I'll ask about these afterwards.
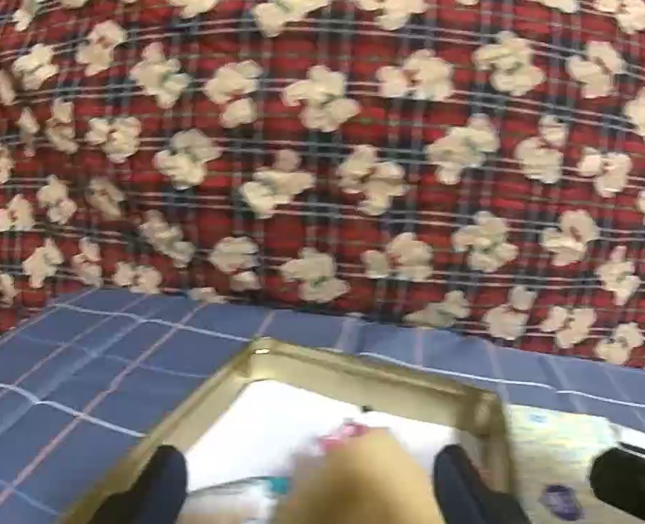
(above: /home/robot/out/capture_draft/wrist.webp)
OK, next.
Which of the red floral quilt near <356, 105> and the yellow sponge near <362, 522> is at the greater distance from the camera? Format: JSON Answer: {"result": "red floral quilt"}
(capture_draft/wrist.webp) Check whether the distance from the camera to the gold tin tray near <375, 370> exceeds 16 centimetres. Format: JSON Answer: {"result": true}
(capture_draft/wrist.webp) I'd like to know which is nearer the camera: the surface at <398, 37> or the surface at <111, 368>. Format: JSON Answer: {"result": "surface at <111, 368>"}
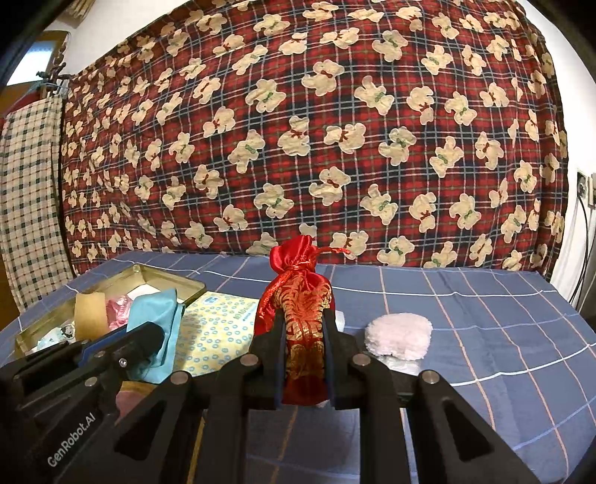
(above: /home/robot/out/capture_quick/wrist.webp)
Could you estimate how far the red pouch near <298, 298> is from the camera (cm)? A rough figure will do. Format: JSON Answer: {"result_cm": 12}
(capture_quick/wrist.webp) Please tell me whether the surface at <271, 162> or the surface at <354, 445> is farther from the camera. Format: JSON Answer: {"result": "surface at <271, 162>"}
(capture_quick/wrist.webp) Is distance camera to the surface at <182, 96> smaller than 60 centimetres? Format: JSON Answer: {"result": true}
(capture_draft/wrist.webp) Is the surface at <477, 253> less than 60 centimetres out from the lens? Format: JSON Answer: {"result": true}
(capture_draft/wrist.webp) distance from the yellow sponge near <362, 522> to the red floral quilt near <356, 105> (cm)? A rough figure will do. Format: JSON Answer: {"result_cm": 39}
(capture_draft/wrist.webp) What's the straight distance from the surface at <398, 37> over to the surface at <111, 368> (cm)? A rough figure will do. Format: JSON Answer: {"result_cm": 44}
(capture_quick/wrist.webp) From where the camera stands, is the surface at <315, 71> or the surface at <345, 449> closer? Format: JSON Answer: {"result": "surface at <345, 449>"}
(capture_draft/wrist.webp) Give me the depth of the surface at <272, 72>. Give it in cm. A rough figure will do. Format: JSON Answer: {"result_cm": 44}
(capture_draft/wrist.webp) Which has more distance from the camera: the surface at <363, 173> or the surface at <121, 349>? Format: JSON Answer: {"result": "surface at <363, 173>"}
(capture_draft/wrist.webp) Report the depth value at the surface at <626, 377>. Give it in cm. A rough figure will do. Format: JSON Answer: {"result_cm": 45}
